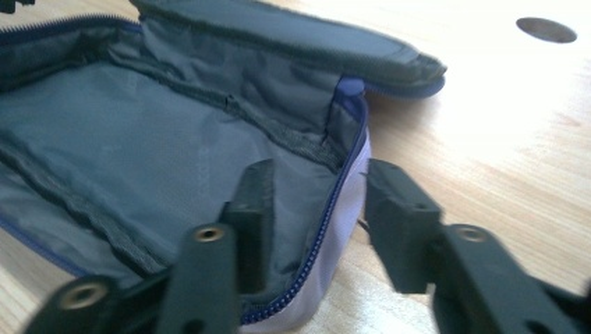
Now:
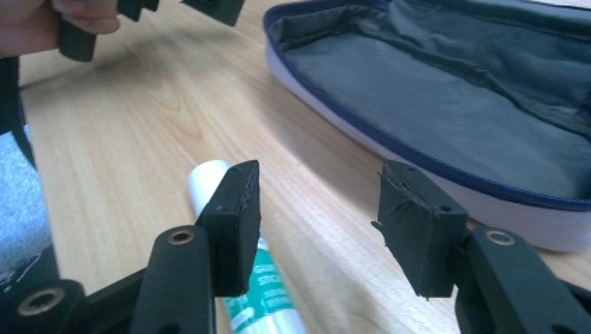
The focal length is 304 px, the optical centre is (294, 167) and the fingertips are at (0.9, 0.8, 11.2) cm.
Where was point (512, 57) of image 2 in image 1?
[262, 83]
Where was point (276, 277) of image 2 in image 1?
out of view
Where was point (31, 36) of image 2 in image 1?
out of view
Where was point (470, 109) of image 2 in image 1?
[222, 150]
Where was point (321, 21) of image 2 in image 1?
[42, 53]
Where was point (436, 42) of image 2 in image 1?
[195, 68]
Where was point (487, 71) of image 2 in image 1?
[242, 100]
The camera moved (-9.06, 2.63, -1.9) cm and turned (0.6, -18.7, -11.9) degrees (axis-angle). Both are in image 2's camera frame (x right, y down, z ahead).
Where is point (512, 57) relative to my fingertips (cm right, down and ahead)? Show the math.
Same point in image 1: (262, 83)
Lens distortion: small
Without the rotation = (262, 83) rotated by (-0.6, 18.7, 11.9) degrees = (380, 90)
Shift in x = 380 - 512 = -132 px
Pixels from centre = 380 - 294 = 86 px
Depth = (focal length × move right - pixels from centre × move ahead) / shift = (304 × (-9.06) - 86 × (-1.9)) / (-132) = (-2754.24 - (-163.4)) / (-132) = -2590.84 / (-132) = 19.6 cm
Right of the camera ≈ 14.2 cm
Down from the camera ≈ -7.2 cm
From the fingertips = (right, down, depth) - fingertips = (14.2, -7.2, 19.6) - (0.9, 0.8, 11.2) = (13.3, -8.0, 8.4) cm
Is that point where the fingertips would close? no
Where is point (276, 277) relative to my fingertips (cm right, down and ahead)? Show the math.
Same point in image 1: out of view, so can't triangulate
Depth by eye ≈ 12.1 cm
Right of the camera = (x - centre x) × depth / focal length = (276 - 294) × 12.1 / 304 = -0.7 cm
Down from the camera = (y - centre y) × depth / focal length = (277 - 167) × 12.1 / 304 = 4.4 cm
From the fingertips = (right, down, depth) - fingertips = (-0.7, 4.4, 12.1) - (0.9, 0.8, 11.2) = (-1.6, 3.6, 0.9) cm
Is that point where the fingertips would close? no
